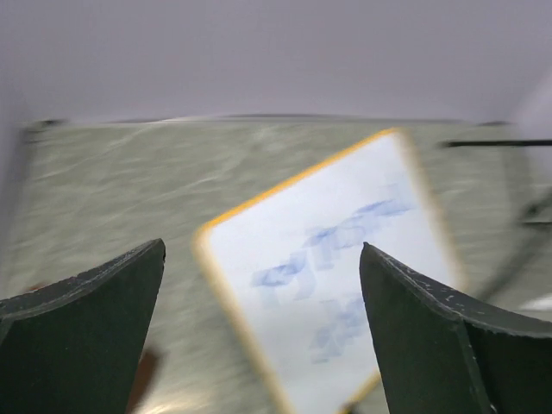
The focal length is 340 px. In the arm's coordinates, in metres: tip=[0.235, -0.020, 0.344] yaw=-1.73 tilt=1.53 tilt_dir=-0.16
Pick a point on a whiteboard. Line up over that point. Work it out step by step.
Whiteboard: at (280, 256)
Where the gripper would land: (239, 388)
Offset right in the image ~ 0.032 m
Offset up in the image ~ 0.108 m
Image right, in the arm's axes = (cos(yaw), sin(yaw)) = (cos(-1.73), sin(-1.73)) = (-0.159, -0.987)
Image up, in the arm's axes = (-sin(yaw), cos(yaw)) = (0.987, -0.159)
Move = offset right * image right + offset up * image up = 0.032 * (-0.159, -0.987) + 0.108 * (0.987, -0.159) = (0.102, -0.049) m
New position = tip + move = (0.235, -0.020) + (0.102, -0.049) = (0.337, -0.069) m
Length of the move = sqrt(0.102**2 + (-0.049)**2) = 0.113 m
Lined up before the move (within 0.02 m)? 0.113 >= 0.02, so no
